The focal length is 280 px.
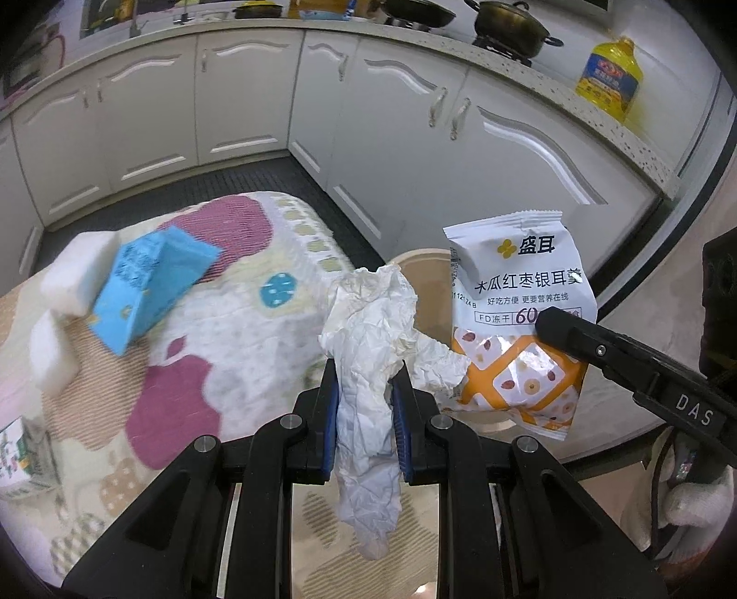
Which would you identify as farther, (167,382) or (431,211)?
(431,211)

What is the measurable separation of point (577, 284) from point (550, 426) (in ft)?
0.269

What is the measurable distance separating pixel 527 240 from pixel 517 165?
1.454ft

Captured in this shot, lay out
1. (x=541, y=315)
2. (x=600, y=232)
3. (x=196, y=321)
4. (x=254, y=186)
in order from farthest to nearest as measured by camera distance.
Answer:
(x=254, y=186) → (x=600, y=232) → (x=196, y=321) → (x=541, y=315)

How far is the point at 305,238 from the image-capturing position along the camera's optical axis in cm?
26.3

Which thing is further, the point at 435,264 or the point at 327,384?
the point at 435,264

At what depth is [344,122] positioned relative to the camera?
0.839m

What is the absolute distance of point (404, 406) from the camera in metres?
0.089

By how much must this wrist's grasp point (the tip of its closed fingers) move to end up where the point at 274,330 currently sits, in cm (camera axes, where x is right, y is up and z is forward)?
(-6.6, 1.4, 7.2)

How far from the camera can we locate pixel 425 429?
78 mm

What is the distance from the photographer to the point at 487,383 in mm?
128

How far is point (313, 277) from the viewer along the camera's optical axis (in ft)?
0.782

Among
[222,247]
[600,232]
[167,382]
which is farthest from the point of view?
[600,232]

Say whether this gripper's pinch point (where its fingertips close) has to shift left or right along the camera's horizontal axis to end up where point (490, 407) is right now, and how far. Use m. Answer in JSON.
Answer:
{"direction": "right", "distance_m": 0.063}

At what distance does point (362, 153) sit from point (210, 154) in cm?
78.8

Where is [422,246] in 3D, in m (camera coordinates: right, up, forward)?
(0.159, 0.155, 0.769)

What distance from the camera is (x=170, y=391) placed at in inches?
6.07

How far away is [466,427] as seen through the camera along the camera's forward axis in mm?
75

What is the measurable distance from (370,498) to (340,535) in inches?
3.05

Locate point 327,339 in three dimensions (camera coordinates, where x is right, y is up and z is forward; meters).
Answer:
(-0.016, -0.016, 0.121)

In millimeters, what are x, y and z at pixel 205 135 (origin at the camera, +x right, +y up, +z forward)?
(-719, 755, 972)

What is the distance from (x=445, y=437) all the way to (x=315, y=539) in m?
0.126

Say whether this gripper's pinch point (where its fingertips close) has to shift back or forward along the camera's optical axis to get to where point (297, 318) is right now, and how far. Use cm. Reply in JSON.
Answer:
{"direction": "forward", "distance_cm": 8.2}

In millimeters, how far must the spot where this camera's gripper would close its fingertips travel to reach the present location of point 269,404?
80

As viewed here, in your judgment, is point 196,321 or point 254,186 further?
point 254,186

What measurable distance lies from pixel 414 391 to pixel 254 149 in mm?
1455

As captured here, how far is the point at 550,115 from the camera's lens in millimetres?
341
